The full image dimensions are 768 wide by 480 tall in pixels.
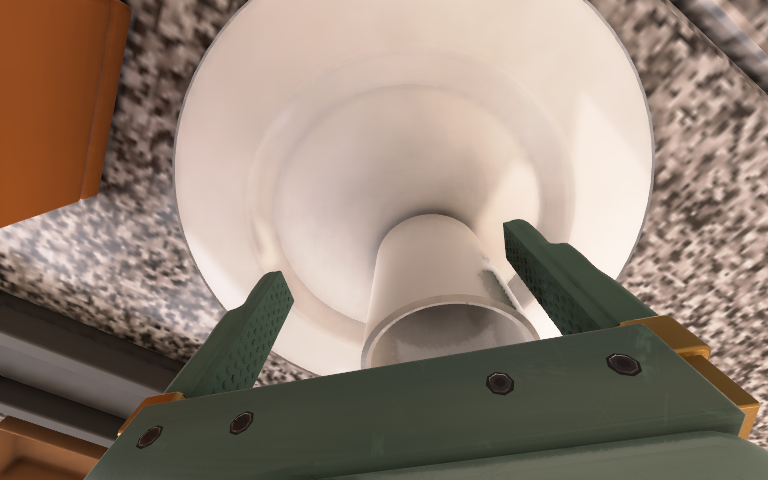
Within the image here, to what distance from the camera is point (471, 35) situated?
0.435 feet

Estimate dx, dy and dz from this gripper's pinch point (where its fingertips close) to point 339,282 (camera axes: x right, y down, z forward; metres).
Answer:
(-0.034, 0.017, 0.052)

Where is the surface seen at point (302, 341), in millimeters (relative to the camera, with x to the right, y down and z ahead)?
(-58, 72, 213)

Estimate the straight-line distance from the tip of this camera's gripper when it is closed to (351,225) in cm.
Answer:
4.6

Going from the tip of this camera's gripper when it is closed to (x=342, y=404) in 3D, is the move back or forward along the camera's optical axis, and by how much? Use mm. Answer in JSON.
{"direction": "back", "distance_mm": 94}

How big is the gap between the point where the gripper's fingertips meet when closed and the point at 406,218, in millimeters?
40

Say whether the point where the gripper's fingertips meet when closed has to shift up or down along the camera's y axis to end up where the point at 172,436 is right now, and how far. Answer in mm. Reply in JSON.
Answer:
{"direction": "down", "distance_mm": 28}

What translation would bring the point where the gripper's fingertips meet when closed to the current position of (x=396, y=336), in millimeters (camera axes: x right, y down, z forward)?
(3, 40, 12)

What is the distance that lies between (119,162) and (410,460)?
0.728 ft

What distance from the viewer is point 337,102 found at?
15.5cm

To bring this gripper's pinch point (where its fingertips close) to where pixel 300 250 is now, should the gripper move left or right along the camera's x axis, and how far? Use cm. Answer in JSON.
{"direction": "left", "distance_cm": 5.7}

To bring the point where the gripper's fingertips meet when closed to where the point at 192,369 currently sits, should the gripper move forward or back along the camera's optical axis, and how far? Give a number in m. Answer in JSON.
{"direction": "back", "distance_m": 0.054}

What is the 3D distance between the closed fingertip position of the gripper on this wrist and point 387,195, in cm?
4.5

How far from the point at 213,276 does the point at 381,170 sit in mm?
124

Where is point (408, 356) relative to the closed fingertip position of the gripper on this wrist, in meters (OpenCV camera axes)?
(0.009, 0.048, 0.005)

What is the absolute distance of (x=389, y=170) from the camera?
17.0cm

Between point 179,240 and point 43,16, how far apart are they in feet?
0.397

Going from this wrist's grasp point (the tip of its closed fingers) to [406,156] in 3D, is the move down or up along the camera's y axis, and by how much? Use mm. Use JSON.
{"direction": "up", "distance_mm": 58}

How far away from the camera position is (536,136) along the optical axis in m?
0.155

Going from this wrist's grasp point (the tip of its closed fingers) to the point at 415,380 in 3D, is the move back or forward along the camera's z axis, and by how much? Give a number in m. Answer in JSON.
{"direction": "back", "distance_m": 0.093}
